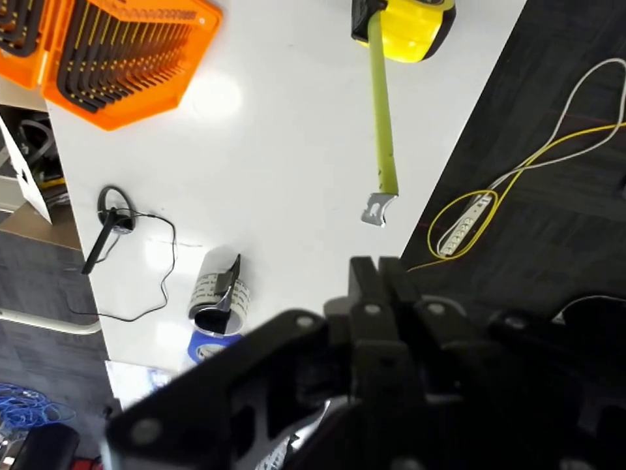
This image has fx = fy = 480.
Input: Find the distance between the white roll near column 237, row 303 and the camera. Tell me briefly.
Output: Along the camera's viewing axis, the white roll near column 237, row 303 is 69.8 cm out.
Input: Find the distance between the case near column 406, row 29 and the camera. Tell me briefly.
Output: Along the camera's viewing axis, the case near column 406, row 29 is 37.7 cm out.
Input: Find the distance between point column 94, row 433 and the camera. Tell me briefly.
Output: Along the camera's viewing axis, point column 94, row 433 is 382.8 cm out.
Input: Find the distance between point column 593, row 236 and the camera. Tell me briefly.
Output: Along the camera's viewing axis, point column 593, row 236 is 202.1 cm out.
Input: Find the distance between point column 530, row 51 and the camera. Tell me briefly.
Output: Along the camera's viewing axis, point column 530, row 51 is 150.8 cm out.
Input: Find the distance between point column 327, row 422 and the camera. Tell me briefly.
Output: Along the camera's viewing axis, point column 327, row 422 is 9.1 cm out.
